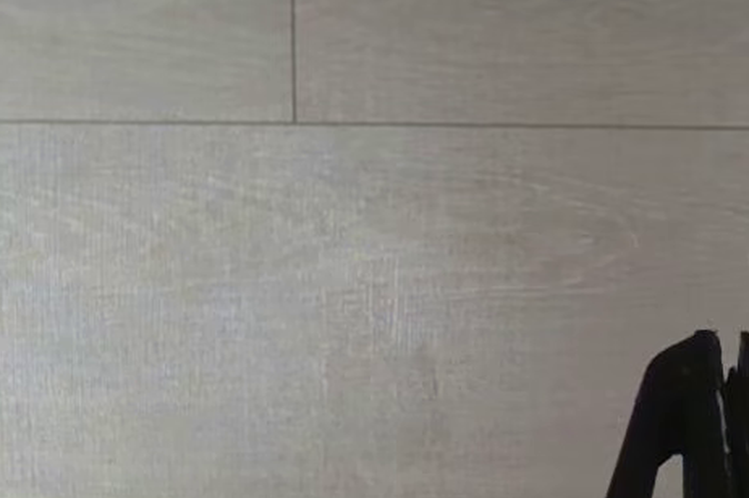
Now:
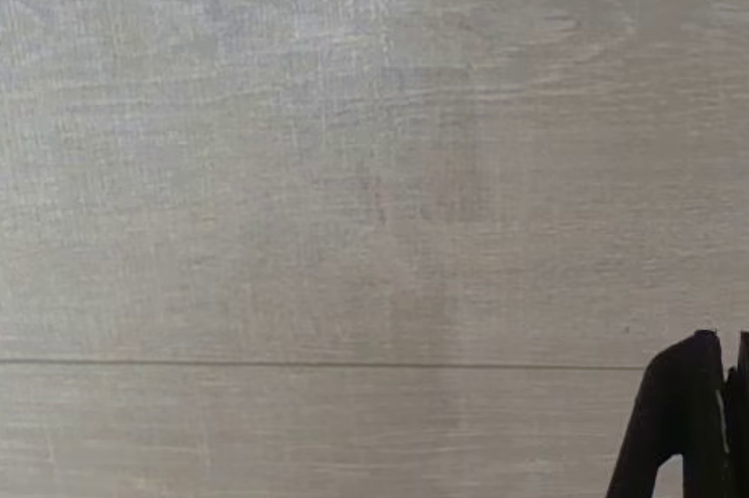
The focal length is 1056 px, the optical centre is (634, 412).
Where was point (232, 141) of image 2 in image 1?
[322, 326]
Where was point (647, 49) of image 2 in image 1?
[649, 259]
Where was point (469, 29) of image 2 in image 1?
[513, 244]
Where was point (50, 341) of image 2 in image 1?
[151, 488]
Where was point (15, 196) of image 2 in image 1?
[143, 368]
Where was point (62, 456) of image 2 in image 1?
out of view
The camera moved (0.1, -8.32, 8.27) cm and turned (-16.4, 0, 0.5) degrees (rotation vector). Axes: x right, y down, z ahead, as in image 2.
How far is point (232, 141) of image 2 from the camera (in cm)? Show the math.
Same point in image 1: (322, 326)
Lens distortion: small
Without the rotation = (322, 326) rotated by (16.4, 0, -0.5) degrees = (299, 8)
Shift in y = 8 - 141 = -133 px
Pixels from centre = 8 - 412 = -404 px
Depth = (focal length · move down - pixels from centre · move ahead) / shift = (1056 · (-8.32) - (-404) · 8.27) / (-133) = (-8785.92 - (-3341.08)) / (-133) = -5444.84 / (-133) = 40.9 cm
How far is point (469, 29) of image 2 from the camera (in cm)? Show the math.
Same point in image 1: (513, 244)
Lens distortion: small
Without the rotation = (513, 244) rotated by (16.4, 0, -0.5) degrees = (499, -89)
Shift in y = -89 - 29 = -118 px
Pixels from centre = -89 - 412 = -501 px
Depth = (focal length · move down - pixels from centre · move ahead) / shift = (1056 · (-8.32) - (-501) · 8.27) / (-118) = (-8785.92 - (-4143.27)) / (-118) = -4642.65 / (-118) = 39.3 cm
